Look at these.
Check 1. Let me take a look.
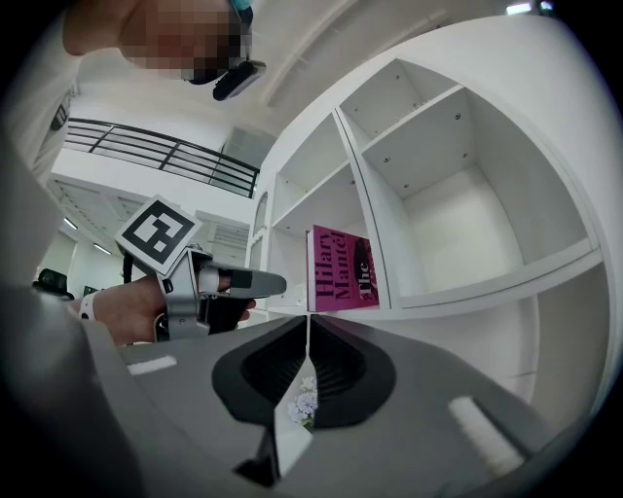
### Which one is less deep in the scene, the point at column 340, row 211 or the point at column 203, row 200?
the point at column 340, row 211

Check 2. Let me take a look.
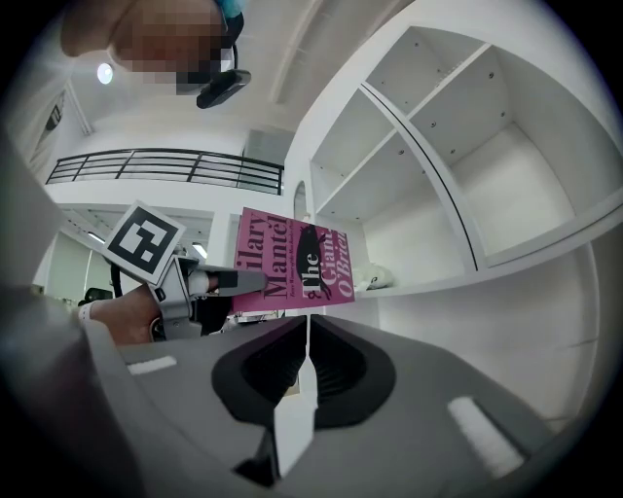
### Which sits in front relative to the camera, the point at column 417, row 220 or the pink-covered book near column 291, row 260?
the pink-covered book near column 291, row 260

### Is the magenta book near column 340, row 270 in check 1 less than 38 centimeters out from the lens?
yes

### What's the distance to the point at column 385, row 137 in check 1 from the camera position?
24.2 centimeters

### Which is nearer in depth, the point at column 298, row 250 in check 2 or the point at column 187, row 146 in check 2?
the point at column 298, row 250 in check 2

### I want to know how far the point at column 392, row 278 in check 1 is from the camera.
18.8 centimeters

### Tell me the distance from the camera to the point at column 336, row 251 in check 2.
30.4 centimeters

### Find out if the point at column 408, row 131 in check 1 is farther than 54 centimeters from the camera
no

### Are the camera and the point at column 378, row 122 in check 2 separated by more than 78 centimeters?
no

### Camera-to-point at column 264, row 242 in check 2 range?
23.1 centimeters

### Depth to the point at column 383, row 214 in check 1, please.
22.8 centimeters

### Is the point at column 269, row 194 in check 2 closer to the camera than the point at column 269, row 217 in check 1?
no

